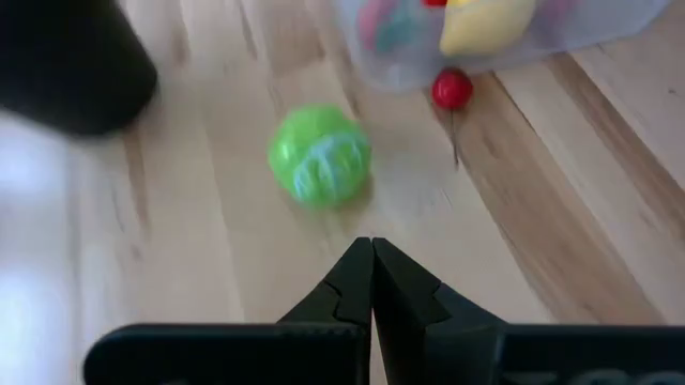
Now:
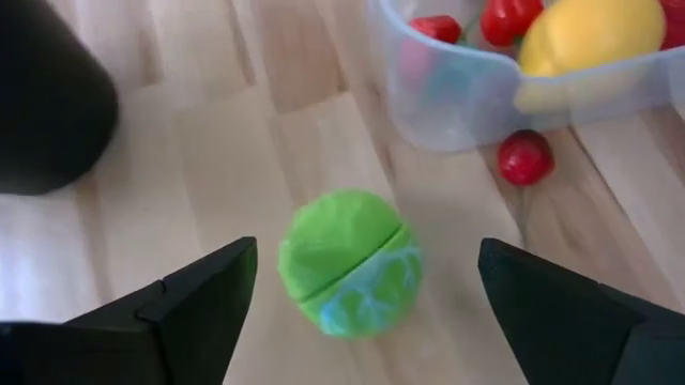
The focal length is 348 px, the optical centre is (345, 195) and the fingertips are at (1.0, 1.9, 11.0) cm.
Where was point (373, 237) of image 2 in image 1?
[329, 125]
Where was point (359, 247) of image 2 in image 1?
[319, 130]
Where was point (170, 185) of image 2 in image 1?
[194, 132]
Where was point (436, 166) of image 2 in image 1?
[390, 104]
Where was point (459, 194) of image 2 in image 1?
[407, 122]
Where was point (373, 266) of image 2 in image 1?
[329, 140]
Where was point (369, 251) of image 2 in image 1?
[326, 131]
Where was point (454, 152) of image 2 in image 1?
[402, 91]
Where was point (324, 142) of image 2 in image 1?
[308, 93]
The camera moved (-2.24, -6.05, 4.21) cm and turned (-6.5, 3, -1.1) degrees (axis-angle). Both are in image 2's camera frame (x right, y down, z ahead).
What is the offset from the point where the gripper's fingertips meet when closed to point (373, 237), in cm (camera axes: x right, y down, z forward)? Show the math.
Match in image 1: (329, 125)
Lens distortion: small
Without the rotation = (329, 125) rotated by (6.5, -3, 1.1) degrees = (312, 82)
Disparity in y = 82 - 237 = -155 px
Pixels from centre = 82 - 195 = -113 px
Depth = (focal length × move down - pixels from centre × move ahead) / disparity = (348 × (-6.05) - (-113) × 4.21) / (-155) = (-2105.4 - (-475.73)) / (-155) = -1629.67 / (-155) = 10.5 cm
Right of the camera = (x - centre x) × depth / focal length = (373 - 345) × 10.5 / 348 = 0.8 cm
Down from the camera = (y - centre y) × depth / focal length = (237 - 195) × 10.5 / 348 = 1.3 cm
Offset = (right, down, depth) - fingertips = (0.8, 1.3, 10.5) - (1.0, 1.9, 11.0) = (-0.2, -0.6, -0.5) cm
Would the fingertips close on that exact spot? yes
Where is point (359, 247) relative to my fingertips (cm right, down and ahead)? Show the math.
Match in image 1: (319, 130)
Lens distortion: small
Without the rotation = (319, 130) rotated by (6.5, -3, 1.1) degrees = (301, 87)
Disparity in y = 87 - 247 = -160 px
Pixels from centre = 87 - 195 = -108 px
Depth = (focal length × move down - pixels from centre × move ahead) / disparity = (348 × (-6.05) - (-108) × 4.21) / (-160) = (-2105.4 - (-454.68)) / (-160) = -1650.72 / (-160) = 10.3 cm
Right of the camera = (x - centre x) × depth / focal length = (359 - 345) × 10.3 / 348 = 0.4 cm
Down from the camera = (y - centre y) × depth / focal length = (247 - 195) × 10.3 / 348 = 1.5 cm
Offset = (right, down, depth) - fingertips = (0.4, 1.5, 10.3) - (1.0, 1.9, 11.0) = (-0.6, -0.4, -0.7) cm
Would the fingertips close on that exact spot? yes
